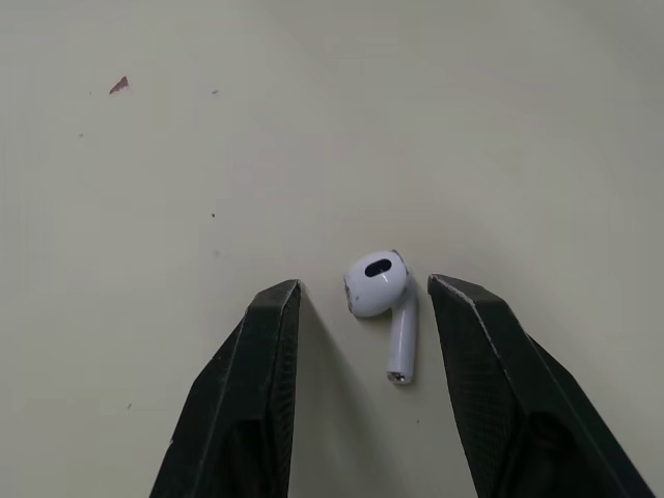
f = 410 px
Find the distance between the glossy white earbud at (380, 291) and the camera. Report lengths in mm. around 97 mm
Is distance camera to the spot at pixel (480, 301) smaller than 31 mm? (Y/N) N
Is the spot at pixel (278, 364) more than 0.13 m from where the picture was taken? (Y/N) N
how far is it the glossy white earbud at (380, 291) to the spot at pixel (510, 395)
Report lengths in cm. around 4.1 cm
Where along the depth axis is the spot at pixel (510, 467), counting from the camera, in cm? around 6.3 cm
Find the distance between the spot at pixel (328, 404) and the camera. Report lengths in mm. around 95 mm
